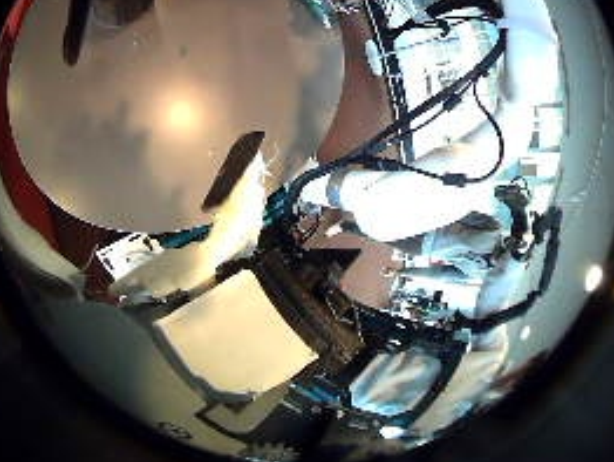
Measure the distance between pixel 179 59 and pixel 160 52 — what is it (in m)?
0.035

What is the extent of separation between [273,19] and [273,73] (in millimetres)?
141

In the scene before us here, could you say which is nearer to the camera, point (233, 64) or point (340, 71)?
point (233, 64)

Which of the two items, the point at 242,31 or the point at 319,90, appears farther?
the point at 319,90

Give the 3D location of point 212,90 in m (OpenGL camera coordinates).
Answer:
(-0.161, 0.206, -0.199)

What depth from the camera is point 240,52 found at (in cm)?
18.9

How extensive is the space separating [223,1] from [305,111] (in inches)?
12.06

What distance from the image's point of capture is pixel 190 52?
5.66 inches

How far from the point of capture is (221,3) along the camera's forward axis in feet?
0.359

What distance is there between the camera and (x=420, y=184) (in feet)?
0.831

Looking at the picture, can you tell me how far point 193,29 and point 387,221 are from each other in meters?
0.482

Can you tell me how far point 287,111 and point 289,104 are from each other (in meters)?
0.018

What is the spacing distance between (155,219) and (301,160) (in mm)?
309

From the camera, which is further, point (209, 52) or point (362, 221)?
point (362, 221)

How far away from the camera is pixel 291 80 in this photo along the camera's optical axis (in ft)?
0.924

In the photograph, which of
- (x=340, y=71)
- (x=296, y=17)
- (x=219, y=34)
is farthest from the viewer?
(x=340, y=71)

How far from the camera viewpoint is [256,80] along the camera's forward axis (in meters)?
0.236

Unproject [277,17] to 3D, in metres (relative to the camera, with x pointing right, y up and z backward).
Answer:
(-0.069, 0.438, -0.184)

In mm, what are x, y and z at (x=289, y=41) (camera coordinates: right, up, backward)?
(-41, 400, -231)

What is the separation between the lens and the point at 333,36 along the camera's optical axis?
0.297 m

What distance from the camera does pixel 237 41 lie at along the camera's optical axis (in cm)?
17.4

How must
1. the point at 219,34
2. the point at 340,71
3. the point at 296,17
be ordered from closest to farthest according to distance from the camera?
the point at 219,34 → the point at 296,17 → the point at 340,71

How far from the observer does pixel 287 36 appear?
0.221 m
